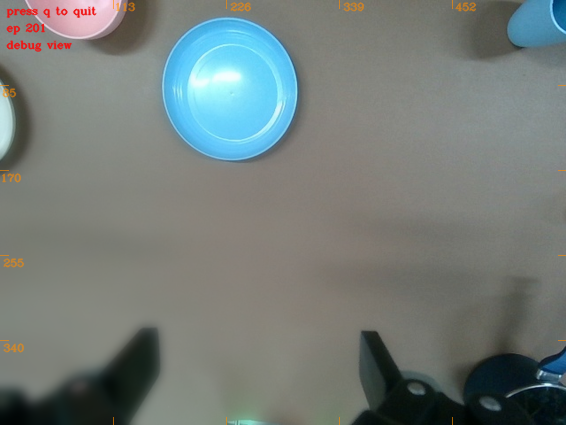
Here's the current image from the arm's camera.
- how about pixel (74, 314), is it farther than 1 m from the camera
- Nope
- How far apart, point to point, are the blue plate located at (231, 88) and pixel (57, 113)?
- 0.282 m or so.
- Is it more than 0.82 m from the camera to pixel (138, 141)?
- Nope
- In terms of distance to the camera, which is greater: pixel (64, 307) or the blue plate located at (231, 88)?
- Pixel (64, 307) is more distant.
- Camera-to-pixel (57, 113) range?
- Roughly 0.537 m from the viewpoint.
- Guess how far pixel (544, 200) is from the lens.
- The camera is 0.546 m from pixel (544, 200).
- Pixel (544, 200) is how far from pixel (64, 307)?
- Around 0.845 m.
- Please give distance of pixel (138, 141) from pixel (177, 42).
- That's roughly 0.162 m.
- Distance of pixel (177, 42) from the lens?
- Roughly 0.488 m from the viewpoint.
